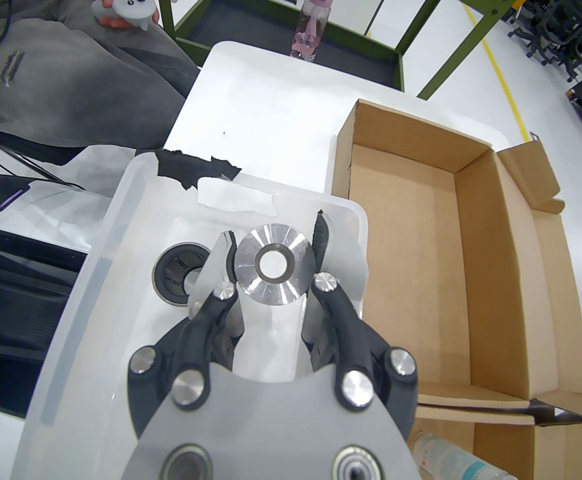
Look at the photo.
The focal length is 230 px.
- The black cylindrical bushing at pixel (x=178, y=274) — depth? Answer in a sentence.
- I'd say 18.4 centimeters.
- Determine the distance from pixel (x=476, y=185) to the black cylindrical bushing at pixel (x=178, y=274). Answer in a sentence.
- I'd say 40.7 centimeters.
- Looking at this photo, what's the depth of pixel (x=476, y=185)? Answer in a sentence.
- I'd estimate 32.2 centimeters.
- How far is pixel (x=160, y=330) from where the picture was taken? Tell me briefly.
- Looks like 22.3 centimeters.
- Work out which of pixel (x=137, y=231) and pixel (x=283, y=263) is closer to the camera. Tell me briefly.
- Pixel (x=283, y=263), it seems.
